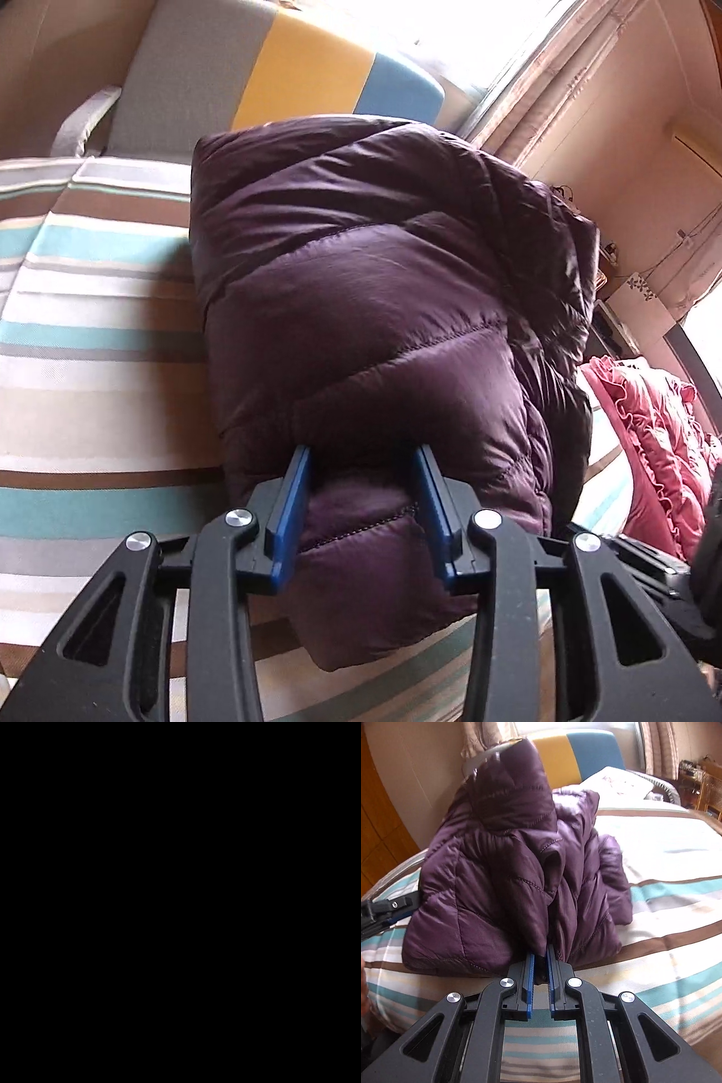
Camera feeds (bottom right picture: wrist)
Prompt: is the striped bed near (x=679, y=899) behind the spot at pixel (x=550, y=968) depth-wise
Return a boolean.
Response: true

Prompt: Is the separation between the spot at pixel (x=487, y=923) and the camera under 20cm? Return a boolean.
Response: true

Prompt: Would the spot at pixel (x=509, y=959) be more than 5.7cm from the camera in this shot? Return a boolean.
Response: true

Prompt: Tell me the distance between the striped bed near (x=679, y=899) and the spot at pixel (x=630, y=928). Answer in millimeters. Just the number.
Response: 88

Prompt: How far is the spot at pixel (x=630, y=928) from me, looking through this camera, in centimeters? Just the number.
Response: 16.9

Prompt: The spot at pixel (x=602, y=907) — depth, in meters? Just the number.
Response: 0.139

